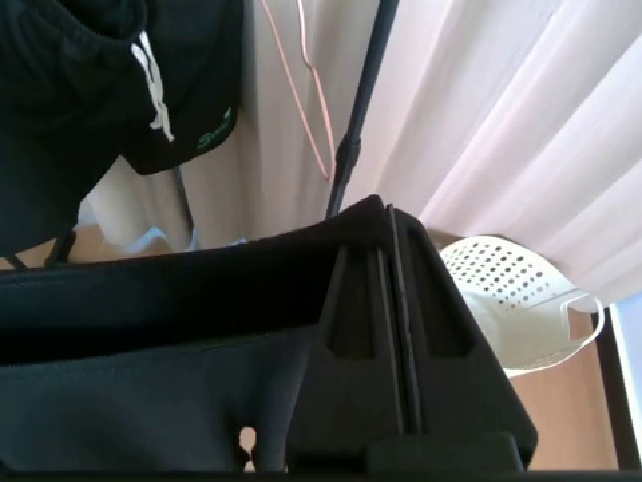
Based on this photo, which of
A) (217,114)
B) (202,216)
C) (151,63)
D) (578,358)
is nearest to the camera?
(151,63)

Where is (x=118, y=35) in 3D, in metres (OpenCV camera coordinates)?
(-0.227, -0.231, 0.507)

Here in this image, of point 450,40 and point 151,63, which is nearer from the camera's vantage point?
point 151,63

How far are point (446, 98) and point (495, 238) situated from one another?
554 millimetres

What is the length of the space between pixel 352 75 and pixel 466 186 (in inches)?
17.48

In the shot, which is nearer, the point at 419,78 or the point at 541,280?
the point at 419,78

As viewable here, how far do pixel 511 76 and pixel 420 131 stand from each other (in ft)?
0.79

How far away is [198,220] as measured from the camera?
122.6 centimetres

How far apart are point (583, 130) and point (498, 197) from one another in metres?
0.26

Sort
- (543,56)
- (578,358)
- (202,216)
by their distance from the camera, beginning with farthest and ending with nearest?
1. (578,358)
2. (202,216)
3. (543,56)

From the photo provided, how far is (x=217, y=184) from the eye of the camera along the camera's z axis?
112.9 centimetres

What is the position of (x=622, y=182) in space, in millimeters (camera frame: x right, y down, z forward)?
(667, -129, 916)

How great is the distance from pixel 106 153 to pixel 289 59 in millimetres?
349

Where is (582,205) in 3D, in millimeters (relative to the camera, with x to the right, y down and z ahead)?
(635, -86, 1015)

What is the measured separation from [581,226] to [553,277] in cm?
19.0

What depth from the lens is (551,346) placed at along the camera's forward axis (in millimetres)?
1176

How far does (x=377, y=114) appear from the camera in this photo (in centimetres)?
86.7

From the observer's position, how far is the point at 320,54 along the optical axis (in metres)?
0.82

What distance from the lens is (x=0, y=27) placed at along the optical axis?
1.496ft

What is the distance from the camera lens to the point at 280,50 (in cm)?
75.1

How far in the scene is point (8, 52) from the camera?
1.545 feet

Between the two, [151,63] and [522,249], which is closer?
[151,63]

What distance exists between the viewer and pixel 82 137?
60.3cm
